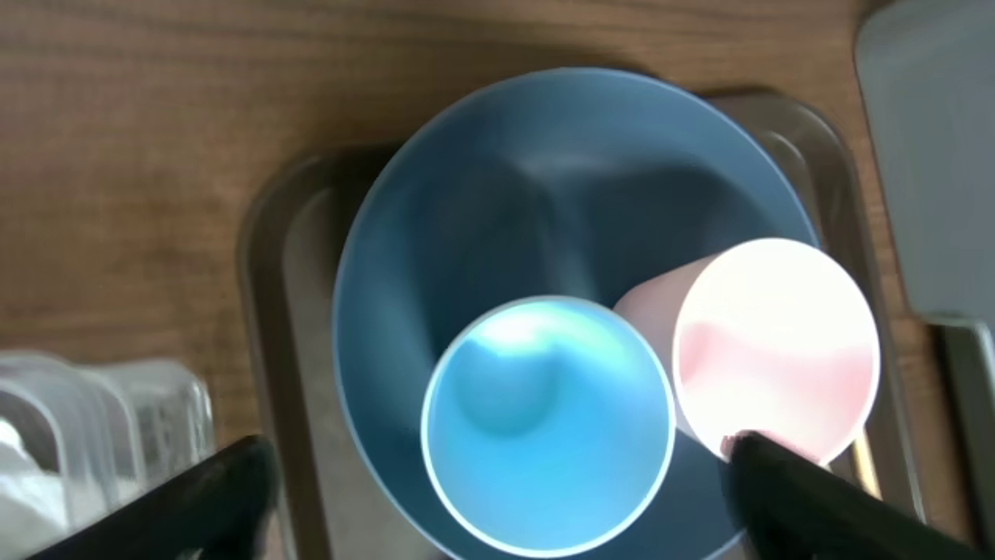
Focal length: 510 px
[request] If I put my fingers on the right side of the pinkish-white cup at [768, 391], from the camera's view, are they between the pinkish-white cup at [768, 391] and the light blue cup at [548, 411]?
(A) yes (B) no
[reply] (B) no
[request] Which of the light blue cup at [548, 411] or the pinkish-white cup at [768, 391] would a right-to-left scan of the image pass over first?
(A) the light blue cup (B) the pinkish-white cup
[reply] (B) the pinkish-white cup
